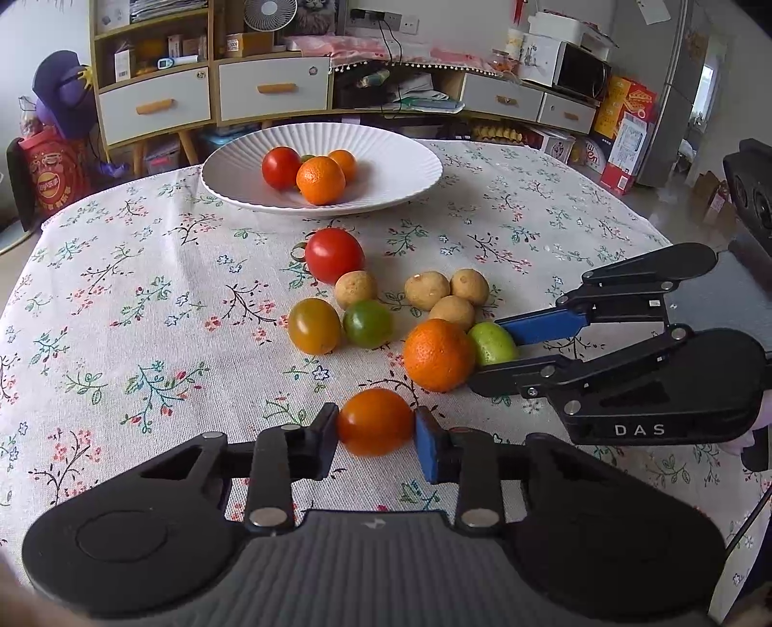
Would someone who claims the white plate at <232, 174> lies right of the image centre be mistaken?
yes
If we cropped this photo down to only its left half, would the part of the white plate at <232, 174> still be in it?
yes
